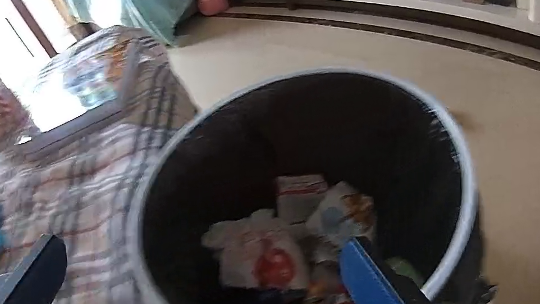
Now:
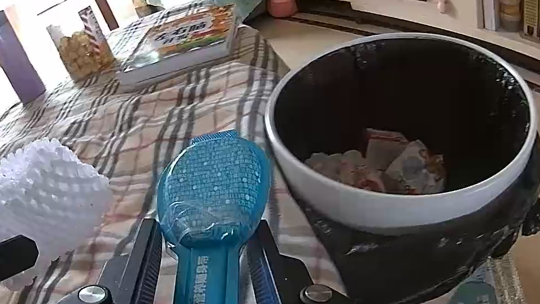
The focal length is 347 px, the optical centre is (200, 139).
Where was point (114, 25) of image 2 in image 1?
[49, 48]
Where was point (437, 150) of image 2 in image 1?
[365, 189]
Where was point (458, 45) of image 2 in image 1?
[373, 78]
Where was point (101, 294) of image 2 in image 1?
on the gripper
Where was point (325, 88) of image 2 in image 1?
[213, 153]
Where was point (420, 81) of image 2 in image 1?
[331, 124]
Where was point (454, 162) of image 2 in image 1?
[384, 208]
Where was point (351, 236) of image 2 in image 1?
out of view
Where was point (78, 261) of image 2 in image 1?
out of view
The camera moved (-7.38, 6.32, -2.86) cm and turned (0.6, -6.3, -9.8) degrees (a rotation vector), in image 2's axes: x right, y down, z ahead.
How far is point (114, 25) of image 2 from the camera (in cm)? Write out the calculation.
Same point in image 1: (49, 48)
Lens distortion: too large to triangulate
Depth ≈ 270.3 cm
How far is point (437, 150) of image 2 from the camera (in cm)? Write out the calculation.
Same point in image 1: (365, 189)
Lens distortion: too large to triangulate
Depth ≈ 28.0 cm
